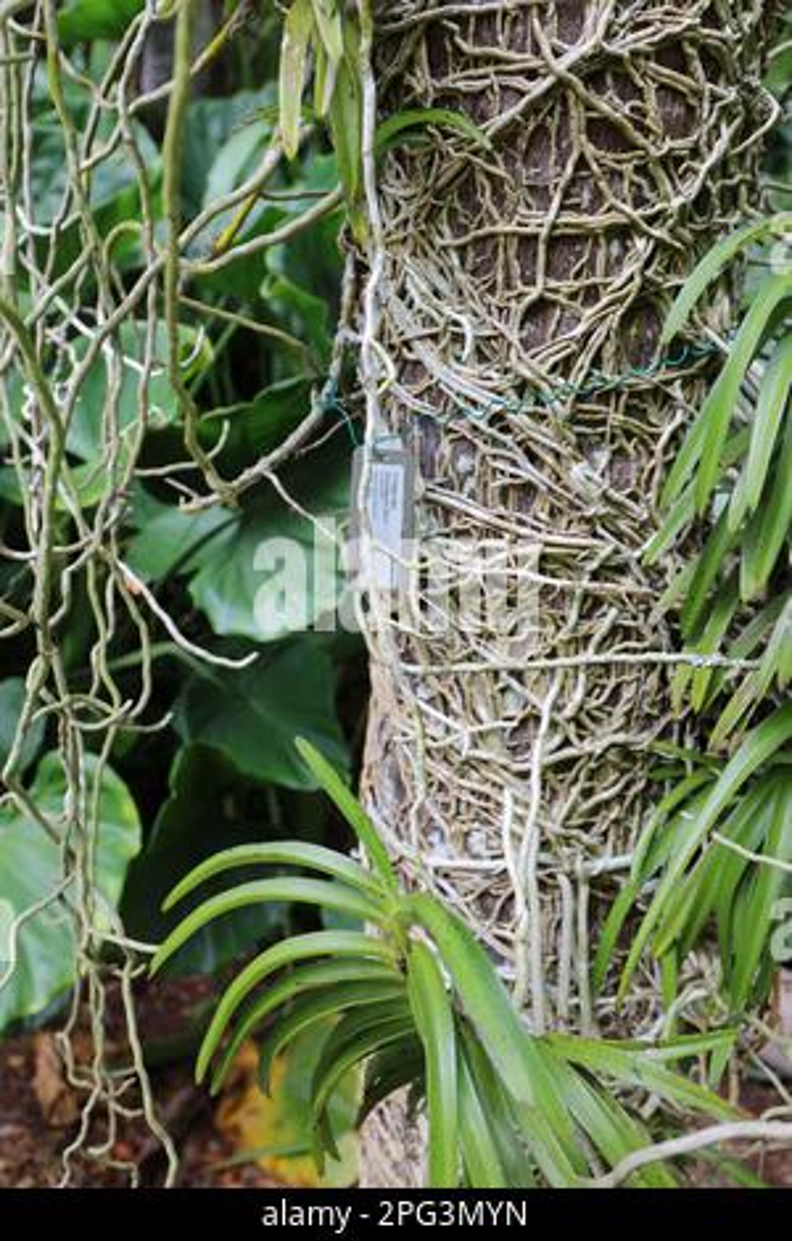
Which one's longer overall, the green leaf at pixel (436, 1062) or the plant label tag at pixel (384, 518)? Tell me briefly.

the green leaf

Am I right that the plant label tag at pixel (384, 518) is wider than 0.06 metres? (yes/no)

no

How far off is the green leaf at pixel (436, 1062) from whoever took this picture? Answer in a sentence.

It's roughly 1.1 metres from the lens.

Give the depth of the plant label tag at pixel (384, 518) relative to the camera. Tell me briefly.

Close to 1.3 metres.

